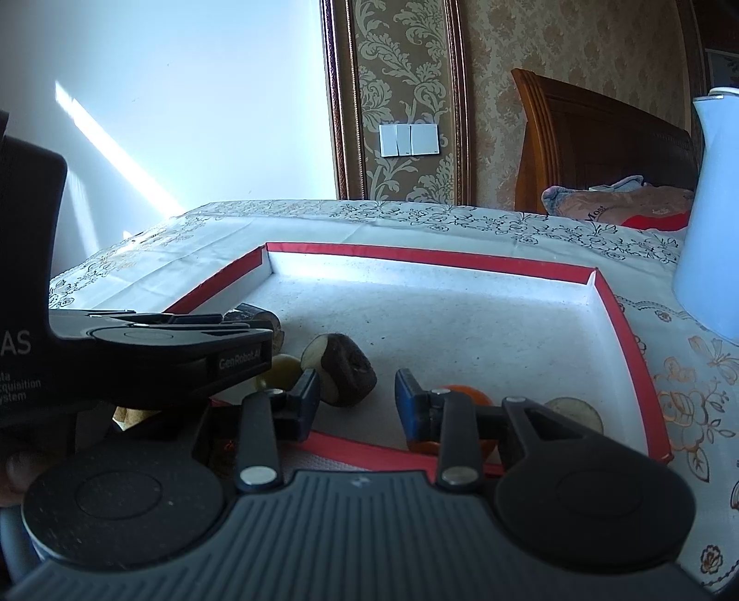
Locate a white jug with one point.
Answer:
(711, 213)

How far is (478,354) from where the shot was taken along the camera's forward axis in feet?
0.71

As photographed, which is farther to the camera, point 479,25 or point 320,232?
point 479,25

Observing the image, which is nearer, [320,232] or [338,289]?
[338,289]

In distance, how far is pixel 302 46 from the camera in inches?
28.51

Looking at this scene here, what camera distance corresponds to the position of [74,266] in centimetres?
80.5

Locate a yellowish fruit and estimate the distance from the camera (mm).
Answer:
[281,370], 168 mm

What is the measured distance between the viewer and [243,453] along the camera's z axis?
63 mm

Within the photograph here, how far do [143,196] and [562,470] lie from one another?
1.04 m

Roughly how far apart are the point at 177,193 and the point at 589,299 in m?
0.96

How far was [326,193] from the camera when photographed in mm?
915

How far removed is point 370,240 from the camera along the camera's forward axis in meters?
0.42

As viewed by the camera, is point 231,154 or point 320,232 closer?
point 320,232

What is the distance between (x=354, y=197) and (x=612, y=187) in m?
1.03

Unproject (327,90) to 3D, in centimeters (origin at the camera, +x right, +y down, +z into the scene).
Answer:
(-8.0, -51.0, 76.3)

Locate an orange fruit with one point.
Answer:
(480, 398)

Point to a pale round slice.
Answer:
(575, 411)

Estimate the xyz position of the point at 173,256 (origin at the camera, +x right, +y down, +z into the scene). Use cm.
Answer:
(-26.9, -5.2, 44.7)

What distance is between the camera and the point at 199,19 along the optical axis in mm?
632

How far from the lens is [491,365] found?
20.5 cm

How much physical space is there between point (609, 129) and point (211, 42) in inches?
57.95
